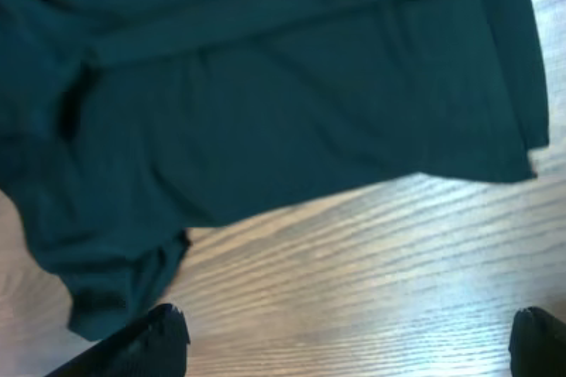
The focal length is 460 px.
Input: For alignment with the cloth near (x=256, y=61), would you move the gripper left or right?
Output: Left, that's it.
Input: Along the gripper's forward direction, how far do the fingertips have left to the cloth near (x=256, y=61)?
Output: 30.5 cm more.
